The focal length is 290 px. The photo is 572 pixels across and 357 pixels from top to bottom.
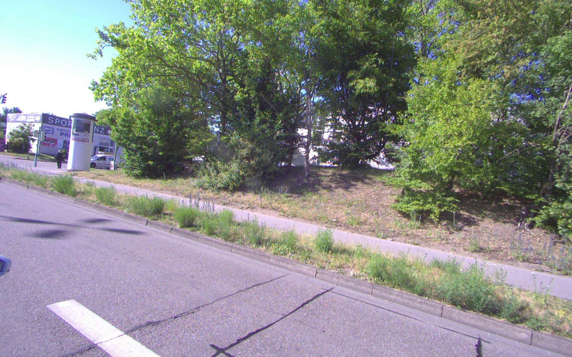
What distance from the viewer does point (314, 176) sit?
14.4m

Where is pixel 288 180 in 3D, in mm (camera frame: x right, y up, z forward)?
(73, 304, 14382)

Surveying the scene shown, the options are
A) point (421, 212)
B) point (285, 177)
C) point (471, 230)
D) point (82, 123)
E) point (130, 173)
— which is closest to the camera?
point (471, 230)

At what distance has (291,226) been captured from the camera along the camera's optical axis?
919cm

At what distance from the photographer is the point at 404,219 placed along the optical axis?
1000 centimetres

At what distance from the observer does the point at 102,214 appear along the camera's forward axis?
8839 mm

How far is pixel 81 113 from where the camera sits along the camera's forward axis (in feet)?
69.1

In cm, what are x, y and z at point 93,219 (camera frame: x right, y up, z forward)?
(-512, -85, 777)

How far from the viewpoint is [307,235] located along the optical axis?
7.40m

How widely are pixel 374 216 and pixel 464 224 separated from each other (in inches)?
110

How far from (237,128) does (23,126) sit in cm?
5285

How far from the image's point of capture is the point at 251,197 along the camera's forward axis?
1290 centimetres

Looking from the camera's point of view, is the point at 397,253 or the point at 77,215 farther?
the point at 77,215

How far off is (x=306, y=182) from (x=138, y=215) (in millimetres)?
7690

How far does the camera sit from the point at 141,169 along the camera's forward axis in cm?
1692

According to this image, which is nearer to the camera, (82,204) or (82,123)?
(82,204)

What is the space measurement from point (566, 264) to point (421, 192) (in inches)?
170

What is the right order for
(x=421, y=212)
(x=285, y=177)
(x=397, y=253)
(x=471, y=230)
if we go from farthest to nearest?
(x=285, y=177) → (x=421, y=212) → (x=471, y=230) → (x=397, y=253)

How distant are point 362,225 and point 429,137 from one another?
135 inches

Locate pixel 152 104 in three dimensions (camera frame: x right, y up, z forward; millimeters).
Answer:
(-8318, 4858, 18136)

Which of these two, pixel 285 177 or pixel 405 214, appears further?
pixel 285 177

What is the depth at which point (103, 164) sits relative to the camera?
37947 mm

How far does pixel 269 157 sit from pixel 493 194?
8.67 m
